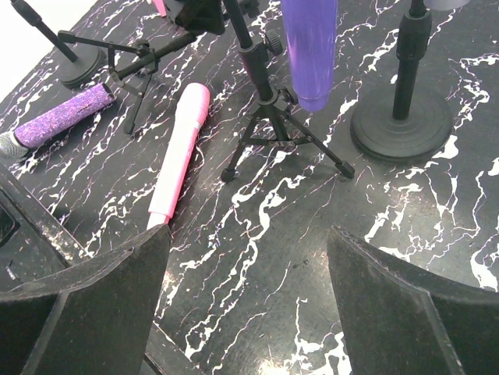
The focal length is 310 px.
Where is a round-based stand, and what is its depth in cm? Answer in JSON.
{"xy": [411, 140], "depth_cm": 33.7}
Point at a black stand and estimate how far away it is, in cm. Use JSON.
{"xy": [388, 132], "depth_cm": 34.8}
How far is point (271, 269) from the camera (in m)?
0.341
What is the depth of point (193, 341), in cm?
33.5
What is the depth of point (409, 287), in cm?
7.4
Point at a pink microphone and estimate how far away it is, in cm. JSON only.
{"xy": [191, 113], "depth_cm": 43.2}
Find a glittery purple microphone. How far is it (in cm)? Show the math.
Location: (32, 134)
Edges: (49, 111), (60, 132)
Apparent size = sqrt((60 - 49)^2 + (132 - 111)^2) = 24 px
Real size: about 4.0 cm
Depth = focal length * real size / apparent size = 310 * 4.0 / 24 = 51.7 cm
